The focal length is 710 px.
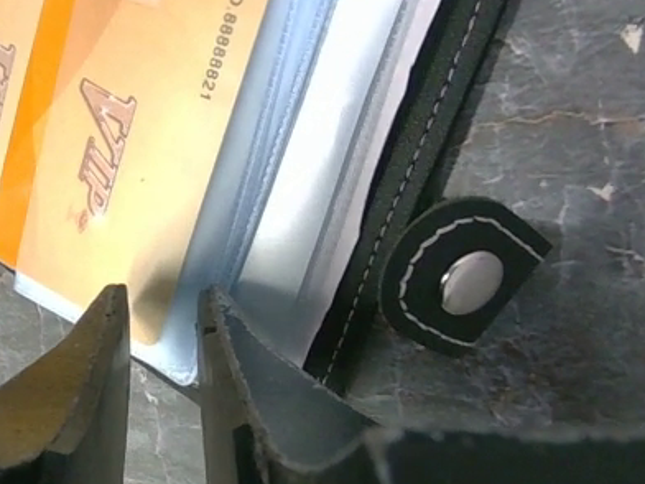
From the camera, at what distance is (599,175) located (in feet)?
0.411

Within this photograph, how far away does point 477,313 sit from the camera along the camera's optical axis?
0.132 meters

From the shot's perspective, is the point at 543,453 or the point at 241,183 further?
the point at 241,183

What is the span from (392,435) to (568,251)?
0.100m

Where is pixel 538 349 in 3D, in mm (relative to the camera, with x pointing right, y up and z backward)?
(35, -18, -132)

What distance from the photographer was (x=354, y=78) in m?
0.130

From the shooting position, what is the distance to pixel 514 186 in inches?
5.15

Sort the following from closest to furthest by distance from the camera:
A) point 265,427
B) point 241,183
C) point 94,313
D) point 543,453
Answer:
point 543,453
point 265,427
point 94,313
point 241,183

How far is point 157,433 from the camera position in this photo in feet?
0.554

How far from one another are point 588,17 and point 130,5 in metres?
0.087

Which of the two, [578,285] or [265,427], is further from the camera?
[578,285]

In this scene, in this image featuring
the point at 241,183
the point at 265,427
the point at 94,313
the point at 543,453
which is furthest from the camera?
the point at 241,183

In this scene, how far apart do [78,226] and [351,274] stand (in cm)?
6.7

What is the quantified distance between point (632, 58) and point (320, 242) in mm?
58

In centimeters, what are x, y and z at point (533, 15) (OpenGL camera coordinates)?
(3.4, 3.8, -12.7)

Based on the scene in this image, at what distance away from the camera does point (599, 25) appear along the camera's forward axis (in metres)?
0.123

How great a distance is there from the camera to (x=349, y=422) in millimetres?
80

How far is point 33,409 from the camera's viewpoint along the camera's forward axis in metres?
0.078

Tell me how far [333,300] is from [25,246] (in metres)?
0.083

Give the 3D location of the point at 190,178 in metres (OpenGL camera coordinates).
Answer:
(-0.028, 0.013, -0.146)

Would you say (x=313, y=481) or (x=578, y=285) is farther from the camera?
(x=578, y=285)

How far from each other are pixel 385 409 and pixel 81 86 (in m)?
0.096

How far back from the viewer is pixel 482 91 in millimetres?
131
